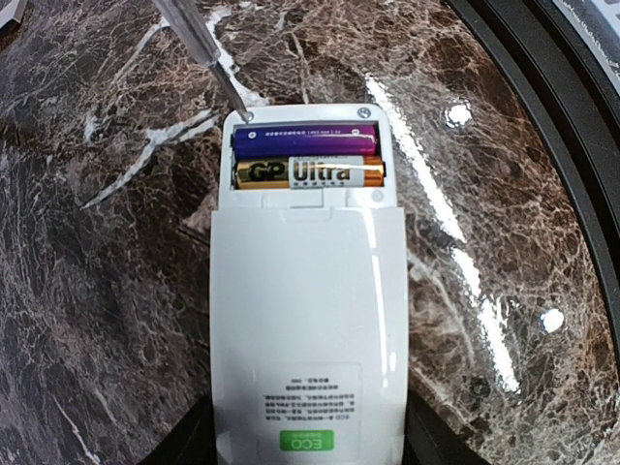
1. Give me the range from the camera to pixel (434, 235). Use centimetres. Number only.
10.2
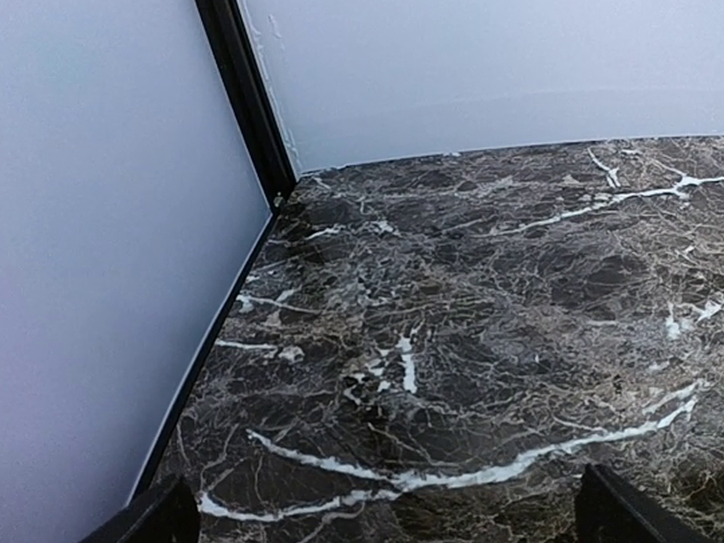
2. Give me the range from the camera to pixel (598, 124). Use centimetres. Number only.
40.3
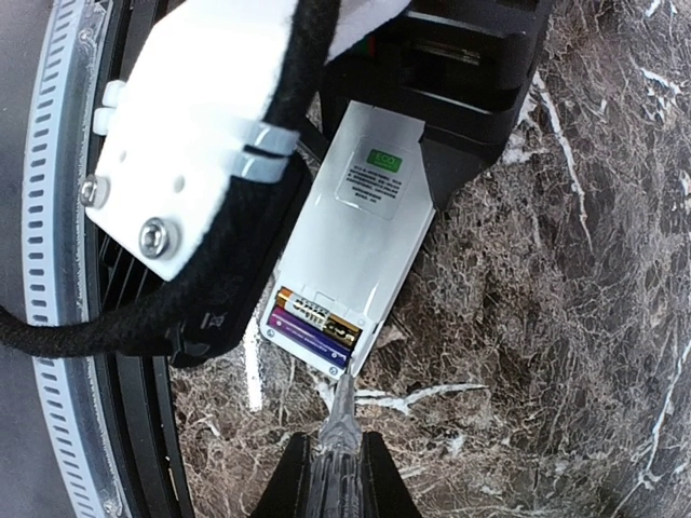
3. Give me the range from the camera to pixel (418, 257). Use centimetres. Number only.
18.2
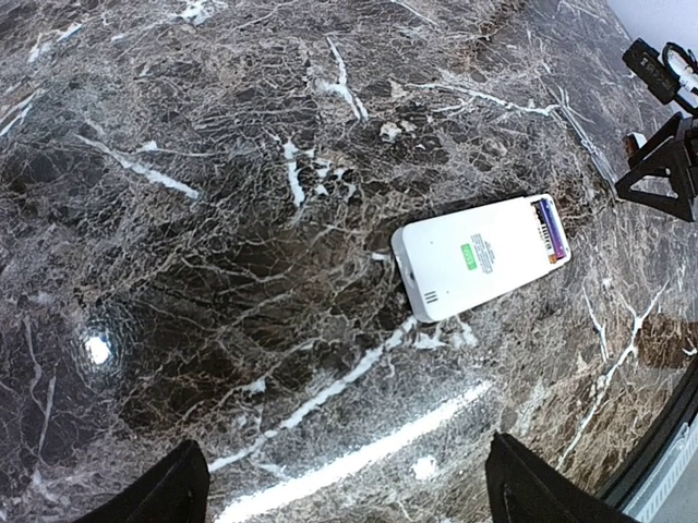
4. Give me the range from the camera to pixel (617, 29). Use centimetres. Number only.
42.0
